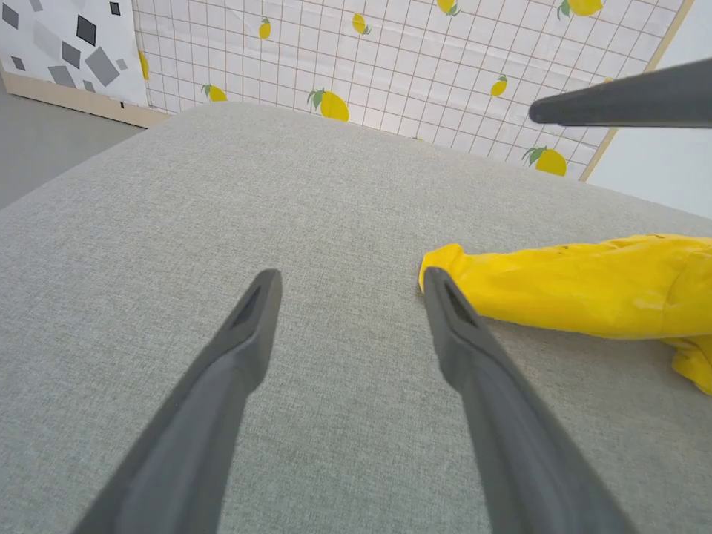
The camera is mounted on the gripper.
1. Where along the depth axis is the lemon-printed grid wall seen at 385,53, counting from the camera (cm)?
83.6cm.
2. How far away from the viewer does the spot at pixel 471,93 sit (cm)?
86.0cm.
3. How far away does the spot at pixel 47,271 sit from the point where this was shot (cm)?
21.0cm.
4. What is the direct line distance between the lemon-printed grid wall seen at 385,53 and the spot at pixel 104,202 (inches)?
30.6in.
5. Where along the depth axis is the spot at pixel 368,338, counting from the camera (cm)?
21.0cm.
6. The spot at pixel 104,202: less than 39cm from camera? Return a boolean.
True
